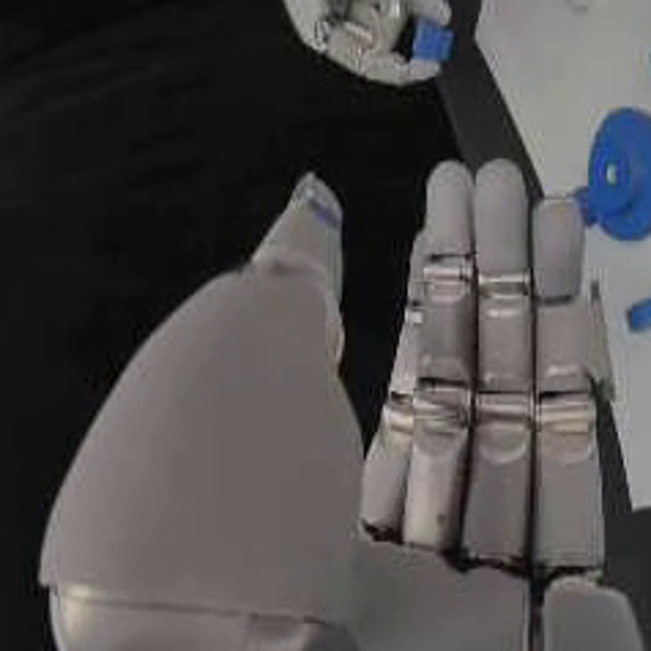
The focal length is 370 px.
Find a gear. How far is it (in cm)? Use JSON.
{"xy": [630, 170], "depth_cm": 15.3}
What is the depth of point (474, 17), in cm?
35.2
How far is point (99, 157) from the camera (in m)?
0.818
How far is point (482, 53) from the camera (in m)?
0.335
